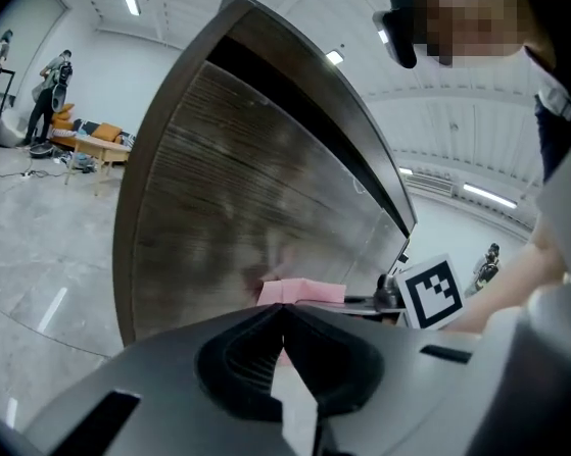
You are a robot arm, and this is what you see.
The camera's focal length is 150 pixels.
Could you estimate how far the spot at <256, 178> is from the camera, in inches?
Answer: 5.3 in.
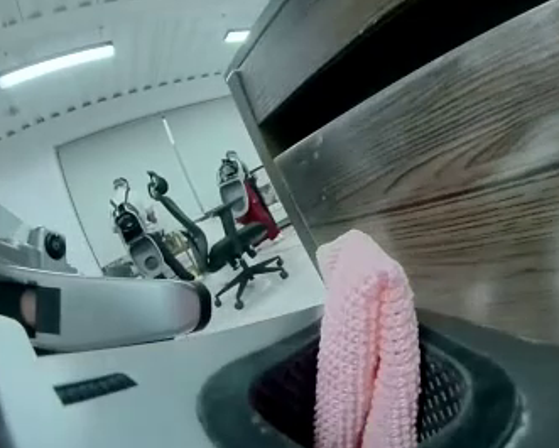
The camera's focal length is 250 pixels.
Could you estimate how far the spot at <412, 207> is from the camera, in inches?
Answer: 4.8 in.
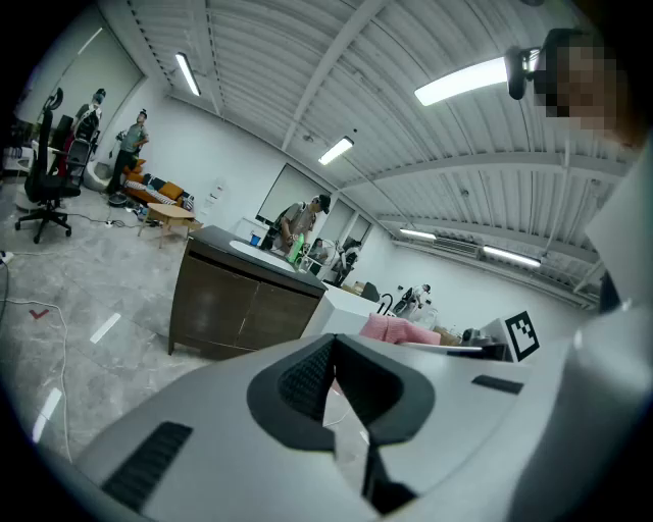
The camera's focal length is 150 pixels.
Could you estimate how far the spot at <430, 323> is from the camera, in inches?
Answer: 138.0 in.
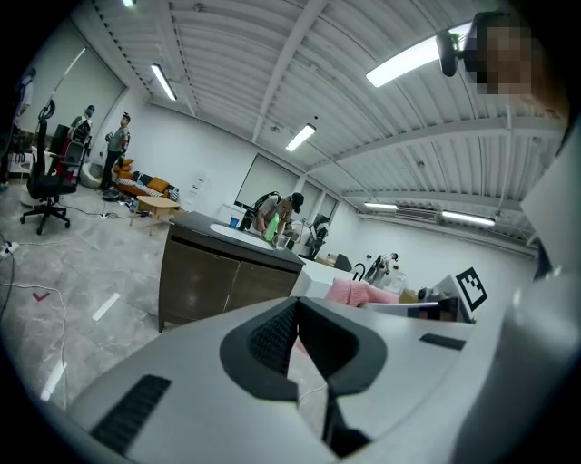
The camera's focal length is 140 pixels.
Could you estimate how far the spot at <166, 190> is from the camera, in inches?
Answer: 99.7 in.
